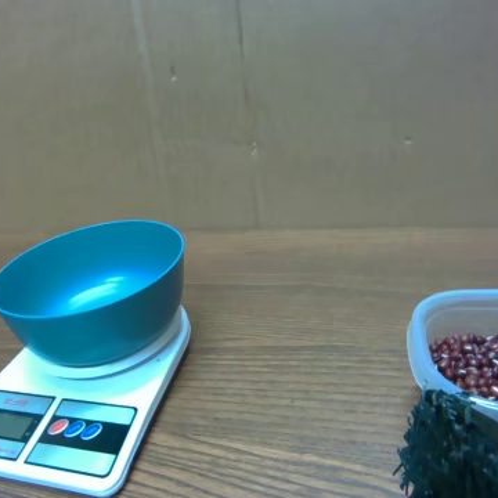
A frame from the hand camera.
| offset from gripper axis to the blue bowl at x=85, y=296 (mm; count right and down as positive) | -116, 163 |
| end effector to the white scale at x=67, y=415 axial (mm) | 183 |
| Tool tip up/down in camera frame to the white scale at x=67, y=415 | down |
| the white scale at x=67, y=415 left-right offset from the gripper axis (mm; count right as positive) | -100 |
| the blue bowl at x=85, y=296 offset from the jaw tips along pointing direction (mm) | 321 |
